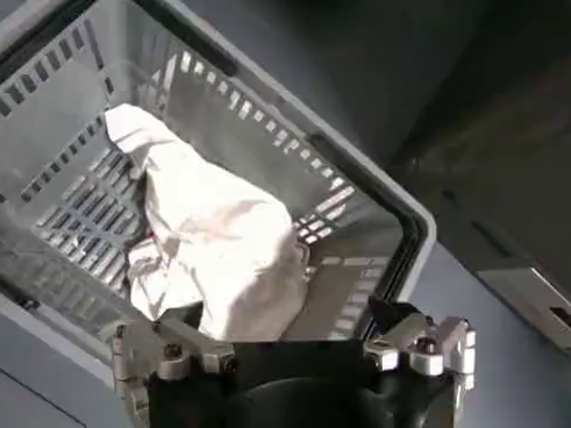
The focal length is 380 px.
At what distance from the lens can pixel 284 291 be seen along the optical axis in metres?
0.476

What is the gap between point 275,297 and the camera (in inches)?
18.56

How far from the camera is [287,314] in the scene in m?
0.470

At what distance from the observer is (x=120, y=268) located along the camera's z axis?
46.1cm
